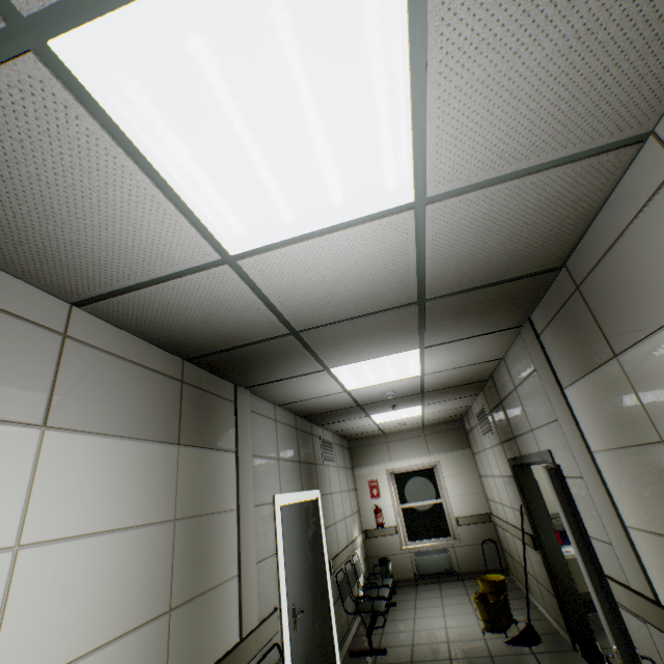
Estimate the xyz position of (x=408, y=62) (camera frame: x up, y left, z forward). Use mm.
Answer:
(845, -239, 1042)

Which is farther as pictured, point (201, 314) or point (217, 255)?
point (201, 314)

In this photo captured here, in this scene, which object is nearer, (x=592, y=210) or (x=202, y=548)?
(x=592, y=210)

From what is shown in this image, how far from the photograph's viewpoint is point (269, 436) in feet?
13.5

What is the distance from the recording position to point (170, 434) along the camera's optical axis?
2.45 m

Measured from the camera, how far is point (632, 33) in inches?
41.8

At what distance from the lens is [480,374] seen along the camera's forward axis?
15.2 ft

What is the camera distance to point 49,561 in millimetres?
1505

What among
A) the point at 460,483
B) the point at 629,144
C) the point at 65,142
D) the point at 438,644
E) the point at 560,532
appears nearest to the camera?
the point at 65,142

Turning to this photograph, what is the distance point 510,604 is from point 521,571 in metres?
0.60

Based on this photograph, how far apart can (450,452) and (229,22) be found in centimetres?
895

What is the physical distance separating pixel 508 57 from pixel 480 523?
348 inches

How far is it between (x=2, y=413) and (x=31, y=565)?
0.67m

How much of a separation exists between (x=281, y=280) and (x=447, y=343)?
6.76 feet

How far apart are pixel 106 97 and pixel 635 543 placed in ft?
12.2

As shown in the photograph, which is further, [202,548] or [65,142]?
[202,548]

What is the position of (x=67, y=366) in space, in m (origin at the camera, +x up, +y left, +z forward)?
(-0.19, 1.44, 1.81)

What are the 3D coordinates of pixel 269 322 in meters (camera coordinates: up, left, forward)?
(0.07, 0.46, 2.41)

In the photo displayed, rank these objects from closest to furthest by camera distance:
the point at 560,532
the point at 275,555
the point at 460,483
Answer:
the point at 275,555
the point at 560,532
the point at 460,483

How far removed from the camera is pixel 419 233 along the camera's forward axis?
180 centimetres

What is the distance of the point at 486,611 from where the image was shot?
468 centimetres

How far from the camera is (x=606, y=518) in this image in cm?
253

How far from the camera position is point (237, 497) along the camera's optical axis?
10.1 feet
